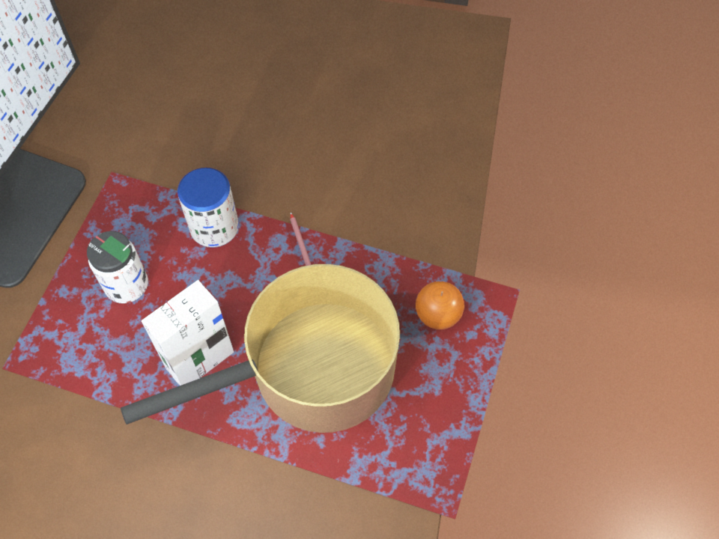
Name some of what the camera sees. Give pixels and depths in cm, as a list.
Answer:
- box (189,334): 114.4 cm
- jar (117,266): 122.4 cm

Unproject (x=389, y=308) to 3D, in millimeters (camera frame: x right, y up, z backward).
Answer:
(39, -51, -1198)

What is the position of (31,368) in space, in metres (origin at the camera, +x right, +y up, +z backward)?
(-0.459, -0.139, -1.268)

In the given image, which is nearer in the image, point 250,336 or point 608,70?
point 250,336

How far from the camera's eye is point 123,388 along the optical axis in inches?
49.37

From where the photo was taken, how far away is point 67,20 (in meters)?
1.573

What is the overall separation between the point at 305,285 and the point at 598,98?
1383 mm

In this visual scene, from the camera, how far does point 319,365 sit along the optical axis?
4.147ft

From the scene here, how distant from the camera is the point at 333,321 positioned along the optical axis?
129.6 centimetres

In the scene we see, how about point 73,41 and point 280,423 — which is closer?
point 280,423

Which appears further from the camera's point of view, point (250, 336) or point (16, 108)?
point (16, 108)

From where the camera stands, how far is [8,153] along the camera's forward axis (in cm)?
132.8

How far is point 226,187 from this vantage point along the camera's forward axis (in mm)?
1277

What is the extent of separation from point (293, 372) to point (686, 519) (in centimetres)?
102.6

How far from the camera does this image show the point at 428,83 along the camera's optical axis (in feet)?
4.937

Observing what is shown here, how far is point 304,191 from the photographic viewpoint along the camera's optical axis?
1.406m

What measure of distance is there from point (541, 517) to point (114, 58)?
1.211 meters

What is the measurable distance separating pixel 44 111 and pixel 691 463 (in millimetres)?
1441
